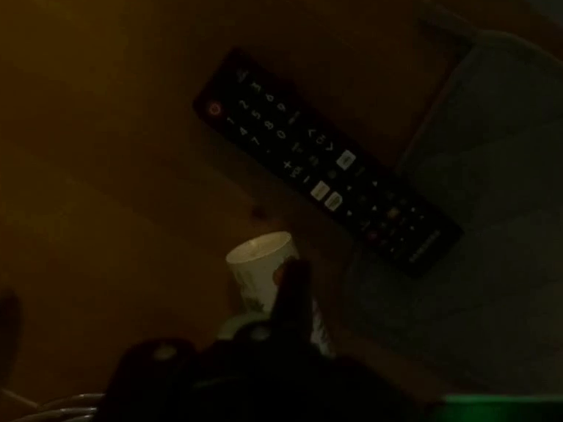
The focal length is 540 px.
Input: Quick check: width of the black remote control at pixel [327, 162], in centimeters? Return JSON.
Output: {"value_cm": 4.2}
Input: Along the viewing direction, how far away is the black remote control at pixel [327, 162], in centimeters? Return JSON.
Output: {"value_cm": 30.2}
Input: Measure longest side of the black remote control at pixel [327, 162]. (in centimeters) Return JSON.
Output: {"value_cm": 17.3}
